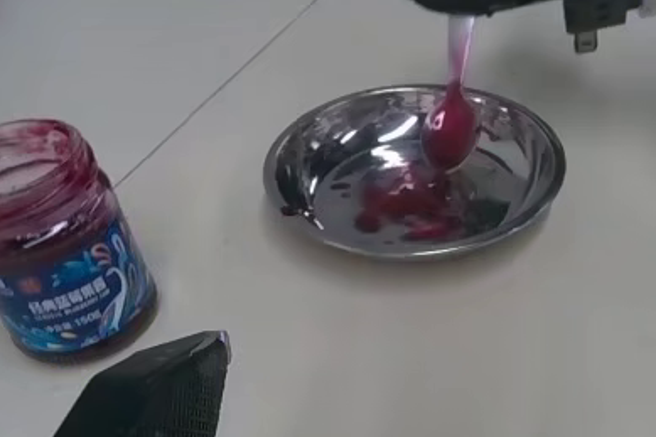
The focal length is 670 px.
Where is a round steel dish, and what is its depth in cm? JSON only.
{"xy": [349, 152], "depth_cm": 34.2}
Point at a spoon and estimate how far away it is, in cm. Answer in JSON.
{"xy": [451, 127], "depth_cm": 31.0}
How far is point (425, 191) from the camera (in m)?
0.32
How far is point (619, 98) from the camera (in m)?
0.38
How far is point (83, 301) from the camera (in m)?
0.24
